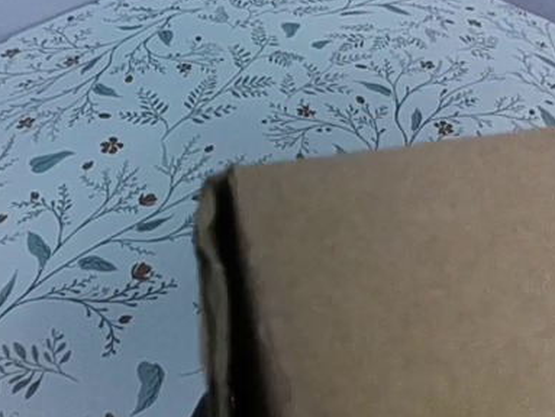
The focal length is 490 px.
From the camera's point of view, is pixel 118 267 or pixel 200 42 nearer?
pixel 118 267

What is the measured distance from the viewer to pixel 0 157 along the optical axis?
0.315 m

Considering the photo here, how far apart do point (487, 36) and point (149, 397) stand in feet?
1.504

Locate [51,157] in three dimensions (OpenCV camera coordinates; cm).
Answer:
(-15.7, -3.3, 31.7)

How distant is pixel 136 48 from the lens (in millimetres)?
415

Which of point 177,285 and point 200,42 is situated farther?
point 200,42

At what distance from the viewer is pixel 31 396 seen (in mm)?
207

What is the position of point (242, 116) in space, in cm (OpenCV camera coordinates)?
(-2.5, -6.7, 35.4)

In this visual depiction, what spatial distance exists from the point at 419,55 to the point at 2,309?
39.1cm

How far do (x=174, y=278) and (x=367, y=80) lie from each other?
234 mm

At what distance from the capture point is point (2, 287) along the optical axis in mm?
245

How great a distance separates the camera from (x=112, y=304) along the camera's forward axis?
245 millimetres

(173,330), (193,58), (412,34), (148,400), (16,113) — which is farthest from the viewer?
(412,34)

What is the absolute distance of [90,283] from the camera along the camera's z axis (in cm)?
25.3

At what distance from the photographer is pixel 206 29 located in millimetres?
442

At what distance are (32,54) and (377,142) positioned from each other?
0.322 metres

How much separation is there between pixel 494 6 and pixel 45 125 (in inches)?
19.92

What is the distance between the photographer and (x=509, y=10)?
0.518 metres

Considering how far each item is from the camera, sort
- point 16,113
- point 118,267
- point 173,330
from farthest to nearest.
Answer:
point 16,113 → point 118,267 → point 173,330

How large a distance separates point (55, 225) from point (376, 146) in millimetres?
217

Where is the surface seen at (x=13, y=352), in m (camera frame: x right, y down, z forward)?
(-0.133, 0.076, 0.221)

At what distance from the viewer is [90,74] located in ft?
1.267

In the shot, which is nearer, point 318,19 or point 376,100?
point 376,100
